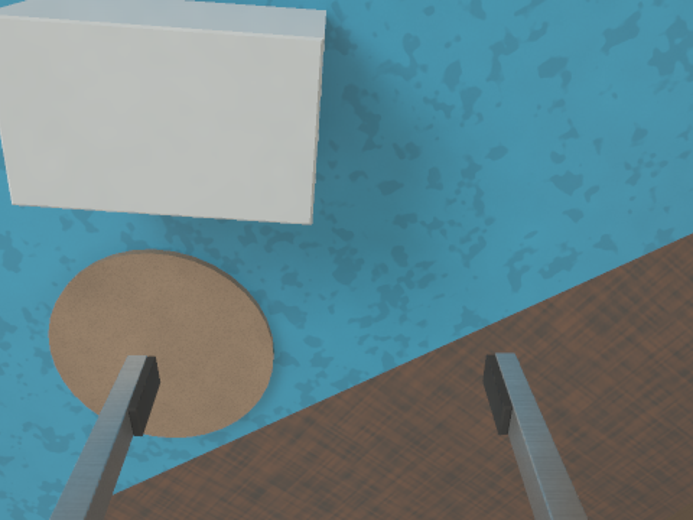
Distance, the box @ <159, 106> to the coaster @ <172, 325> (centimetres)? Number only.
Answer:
13.0
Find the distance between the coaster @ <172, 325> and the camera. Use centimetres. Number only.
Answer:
29.5
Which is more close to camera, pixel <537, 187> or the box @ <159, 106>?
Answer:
box @ <159, 106>
